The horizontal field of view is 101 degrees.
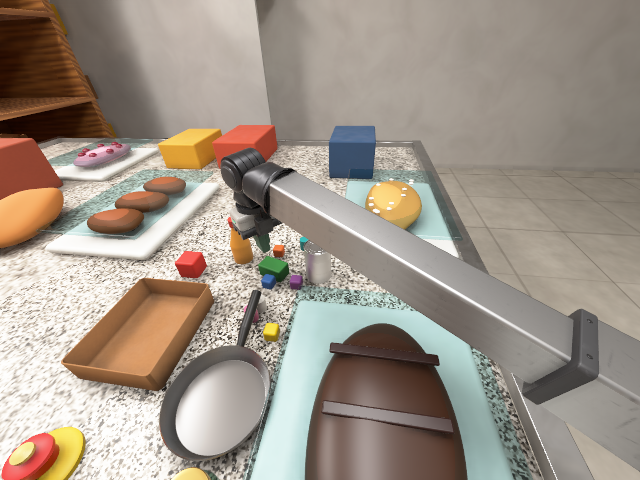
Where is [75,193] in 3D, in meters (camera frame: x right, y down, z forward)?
(-1.098, -0.209, 1.186)

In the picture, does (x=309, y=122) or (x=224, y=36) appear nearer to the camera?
(x=224, y=36)

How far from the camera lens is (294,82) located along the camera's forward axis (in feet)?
10.255

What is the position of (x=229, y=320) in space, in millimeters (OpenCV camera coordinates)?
(-209, 186, 609)

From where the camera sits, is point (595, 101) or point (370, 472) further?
point (595, 101)

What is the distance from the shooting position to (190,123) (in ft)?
9.490

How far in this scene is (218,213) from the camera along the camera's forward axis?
39.50 inches

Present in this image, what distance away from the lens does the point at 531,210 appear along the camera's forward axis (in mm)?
2546

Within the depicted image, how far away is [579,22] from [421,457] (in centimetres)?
391.1

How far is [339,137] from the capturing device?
1.166 meters

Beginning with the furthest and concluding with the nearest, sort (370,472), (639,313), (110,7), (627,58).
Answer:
1. (627,58)
2. (110,7)
3. (639,313)
4. (370,472)

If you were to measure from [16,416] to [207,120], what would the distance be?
9.673 feet

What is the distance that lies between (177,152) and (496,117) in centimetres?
336.9

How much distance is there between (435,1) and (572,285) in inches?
109.04

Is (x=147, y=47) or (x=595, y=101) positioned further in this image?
(x=595, y=101)

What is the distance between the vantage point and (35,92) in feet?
6.833

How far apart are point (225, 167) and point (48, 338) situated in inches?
22.30

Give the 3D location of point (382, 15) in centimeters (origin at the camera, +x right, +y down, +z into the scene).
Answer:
(62.8, -225.7, 265.5)

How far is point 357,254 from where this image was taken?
375mm

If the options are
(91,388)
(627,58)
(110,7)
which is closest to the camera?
(91,388)

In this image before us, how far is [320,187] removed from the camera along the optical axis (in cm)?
43.5

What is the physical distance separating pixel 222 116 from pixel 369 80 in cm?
168.5

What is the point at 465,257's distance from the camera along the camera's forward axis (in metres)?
0.713
